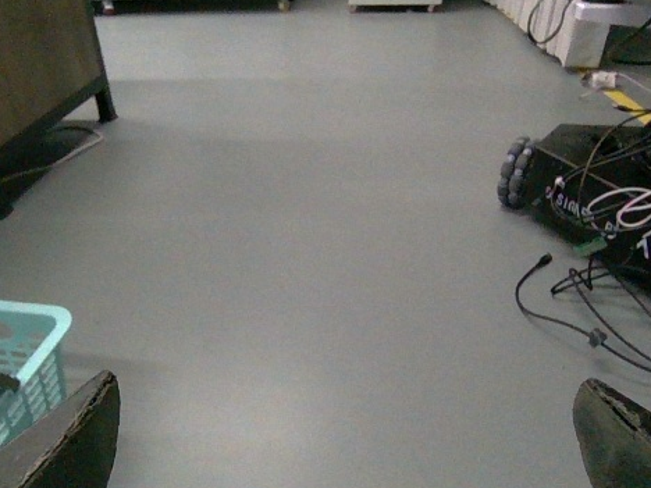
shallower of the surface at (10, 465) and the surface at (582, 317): surface at (10, 465)
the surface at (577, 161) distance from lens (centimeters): 103.9
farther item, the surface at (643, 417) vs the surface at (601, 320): surface at (601, 320)
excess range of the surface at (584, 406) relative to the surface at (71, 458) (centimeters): 2.0
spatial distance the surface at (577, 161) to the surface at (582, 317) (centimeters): 30.0
